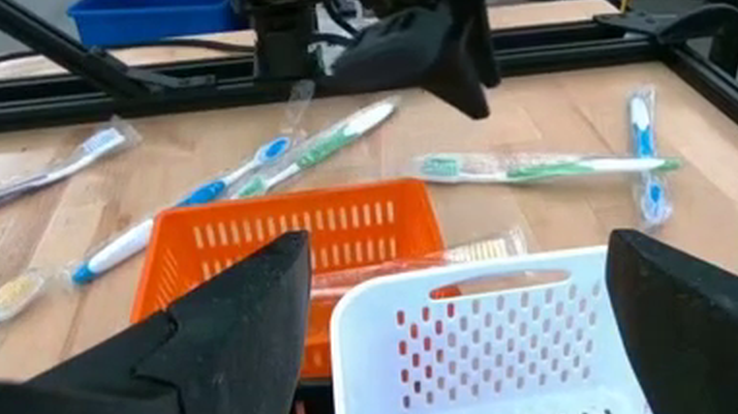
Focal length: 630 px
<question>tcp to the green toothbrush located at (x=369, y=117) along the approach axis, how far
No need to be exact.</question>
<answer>16 in.</answer>
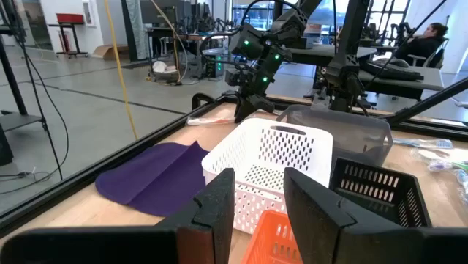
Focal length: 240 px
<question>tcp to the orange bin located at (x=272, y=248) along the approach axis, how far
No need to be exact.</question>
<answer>4 in.</answer>
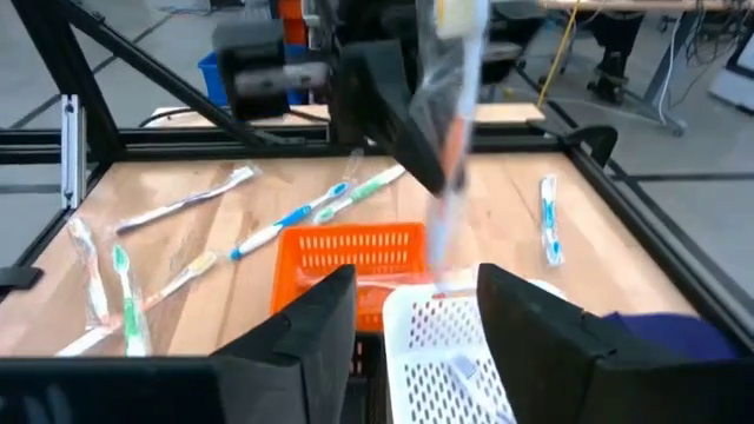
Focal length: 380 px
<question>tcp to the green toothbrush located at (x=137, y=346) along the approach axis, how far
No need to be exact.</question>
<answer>7 in.</answer>
